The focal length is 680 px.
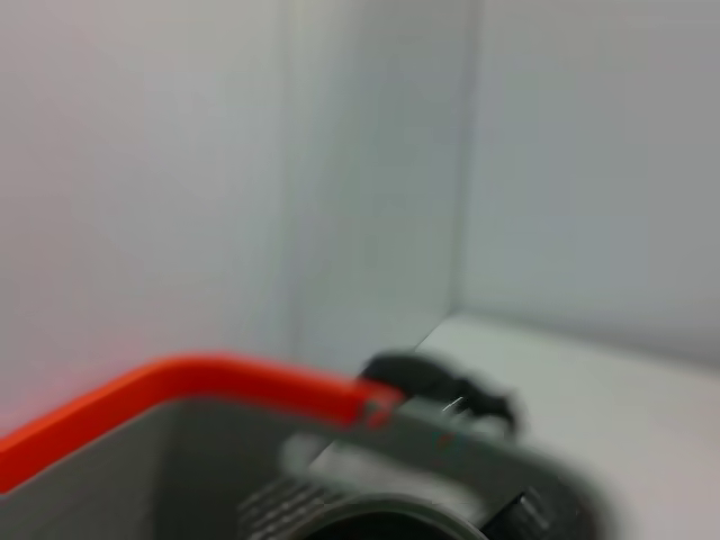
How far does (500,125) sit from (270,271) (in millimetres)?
419

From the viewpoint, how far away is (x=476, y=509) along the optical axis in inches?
13.44

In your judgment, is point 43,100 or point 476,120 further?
point 476,120

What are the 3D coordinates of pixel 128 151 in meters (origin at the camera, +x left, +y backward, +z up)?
(0.122, -0.375, 0.067)

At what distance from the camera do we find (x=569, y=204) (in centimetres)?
82.7

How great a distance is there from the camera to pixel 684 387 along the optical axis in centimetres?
78.7

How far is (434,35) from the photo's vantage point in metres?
0.760

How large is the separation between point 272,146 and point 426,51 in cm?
31.6

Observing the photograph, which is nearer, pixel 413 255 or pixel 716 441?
pixel 716 441

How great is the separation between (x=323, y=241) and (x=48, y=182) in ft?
0.985

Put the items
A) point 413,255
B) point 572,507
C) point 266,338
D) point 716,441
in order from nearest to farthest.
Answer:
point 572,507
point 266,338
point 716,441
point 413,255

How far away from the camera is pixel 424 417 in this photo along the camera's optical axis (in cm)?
35.0

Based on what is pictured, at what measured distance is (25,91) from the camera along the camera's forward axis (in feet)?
1.022

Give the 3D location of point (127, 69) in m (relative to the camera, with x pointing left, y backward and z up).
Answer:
(0.119, -0.364, 0.109)

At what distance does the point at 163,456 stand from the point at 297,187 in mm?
240

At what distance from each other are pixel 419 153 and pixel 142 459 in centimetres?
50.1

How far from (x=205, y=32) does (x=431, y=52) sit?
40.1cm

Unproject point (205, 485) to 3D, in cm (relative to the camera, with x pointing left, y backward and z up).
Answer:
(8.7, -40.9, -12.5)

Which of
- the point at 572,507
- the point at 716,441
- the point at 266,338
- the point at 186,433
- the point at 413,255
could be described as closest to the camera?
the point at 572,507

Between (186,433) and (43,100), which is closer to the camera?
(43,100)

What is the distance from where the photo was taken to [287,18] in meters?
0.495

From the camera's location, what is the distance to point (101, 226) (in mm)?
367

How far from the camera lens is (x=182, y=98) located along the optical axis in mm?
408
